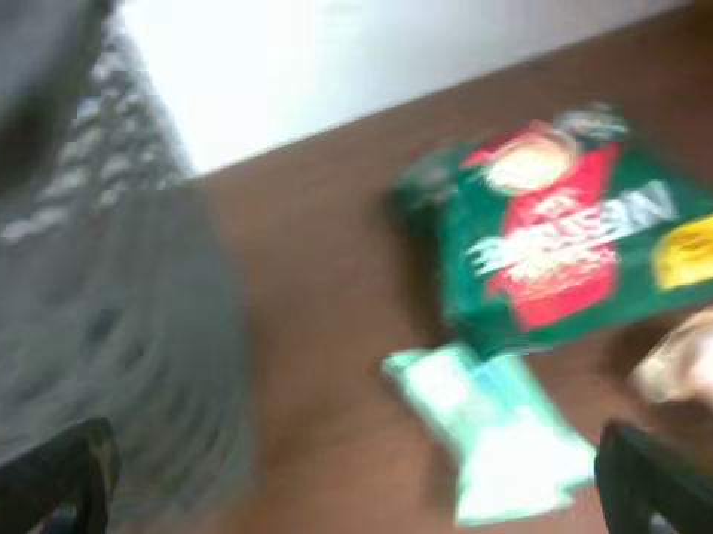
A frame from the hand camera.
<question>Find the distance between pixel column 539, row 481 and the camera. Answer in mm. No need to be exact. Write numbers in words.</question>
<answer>two hundred forty-nine millimetres</answer>
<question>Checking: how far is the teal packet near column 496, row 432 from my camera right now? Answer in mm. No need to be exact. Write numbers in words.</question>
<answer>two hundred sixty-one millimetres</answer>
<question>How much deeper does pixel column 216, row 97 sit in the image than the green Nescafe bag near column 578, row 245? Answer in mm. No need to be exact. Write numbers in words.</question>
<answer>two hundred fifty-four millimetres</answer>
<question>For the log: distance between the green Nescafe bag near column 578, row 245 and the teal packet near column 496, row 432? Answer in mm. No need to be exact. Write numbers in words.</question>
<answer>one hundred thirty-four millimetres</answer>
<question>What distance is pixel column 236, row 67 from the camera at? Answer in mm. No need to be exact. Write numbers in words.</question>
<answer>five hundred forty-five millimetres</answer>
